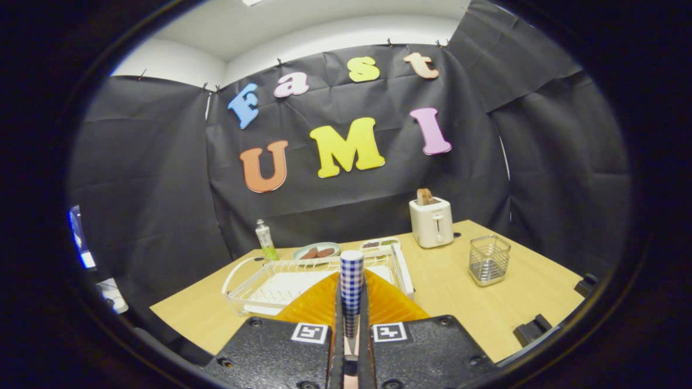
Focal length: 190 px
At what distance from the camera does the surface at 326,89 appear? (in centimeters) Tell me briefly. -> About 93.9cm from the camera.
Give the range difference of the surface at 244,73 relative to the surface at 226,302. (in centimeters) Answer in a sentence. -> It's 64.9cm deeper.
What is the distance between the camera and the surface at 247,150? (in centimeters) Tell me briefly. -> Close to 98.4cm.
